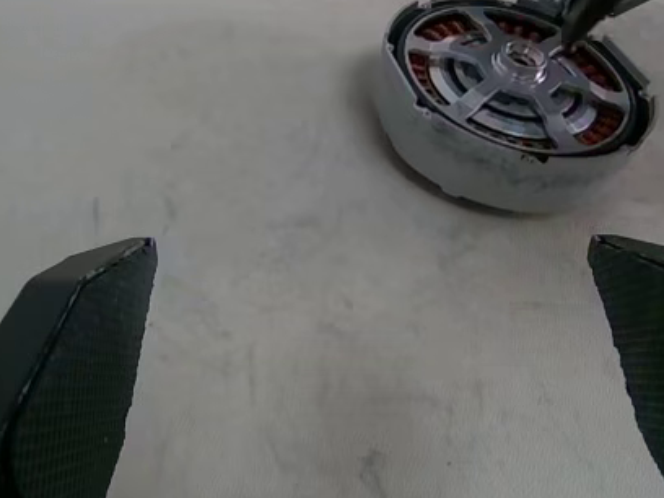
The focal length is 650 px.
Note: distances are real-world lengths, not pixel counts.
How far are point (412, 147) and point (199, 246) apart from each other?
7.6cm

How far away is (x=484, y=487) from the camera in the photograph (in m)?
0.157

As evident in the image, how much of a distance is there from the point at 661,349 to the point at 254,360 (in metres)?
0.103

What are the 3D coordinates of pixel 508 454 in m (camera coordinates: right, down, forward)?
(0.043, 0.050, 0.163)

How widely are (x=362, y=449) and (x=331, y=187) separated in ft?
0.280

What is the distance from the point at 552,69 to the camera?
21.9 centimetres

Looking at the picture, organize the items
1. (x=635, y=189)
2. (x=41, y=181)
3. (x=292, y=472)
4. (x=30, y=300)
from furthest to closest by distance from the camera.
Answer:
(x=635, y=189) → (x=41, y=181) → (x=292, y=472) → (x=30, y=300)

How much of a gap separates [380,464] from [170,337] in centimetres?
6.1

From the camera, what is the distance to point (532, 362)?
0.180m

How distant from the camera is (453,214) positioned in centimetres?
21.1

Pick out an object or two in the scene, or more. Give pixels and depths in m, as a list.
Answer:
- motor housing (513, 124): 0.202 m

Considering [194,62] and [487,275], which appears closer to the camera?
[487,275]

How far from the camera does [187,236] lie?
7.40 inches

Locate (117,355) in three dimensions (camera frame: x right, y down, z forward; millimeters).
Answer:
(-28, 14, 85)

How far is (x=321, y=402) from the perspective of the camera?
0.536ft

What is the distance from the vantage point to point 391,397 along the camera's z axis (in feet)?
0.549

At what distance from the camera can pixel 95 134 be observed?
0.208 metres

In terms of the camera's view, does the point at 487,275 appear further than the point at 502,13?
No
